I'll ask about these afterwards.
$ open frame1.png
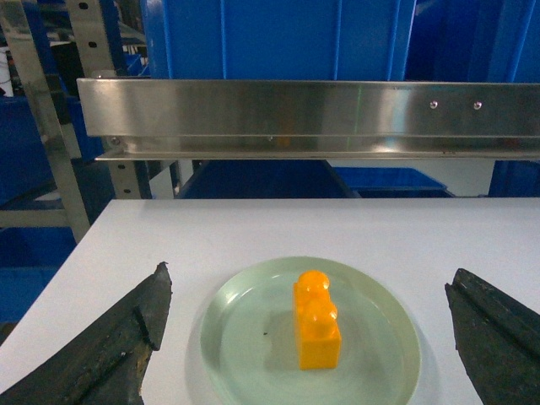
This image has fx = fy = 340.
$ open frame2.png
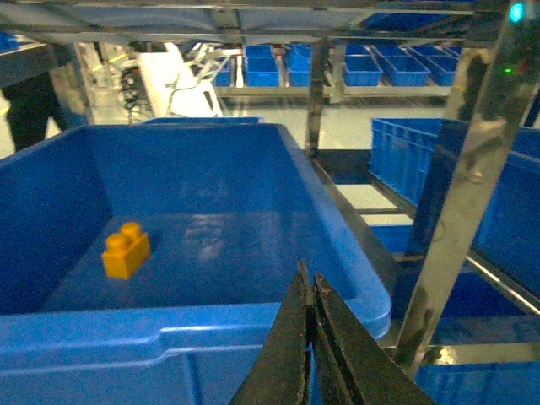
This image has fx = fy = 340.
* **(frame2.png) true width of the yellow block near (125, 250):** 7cm.
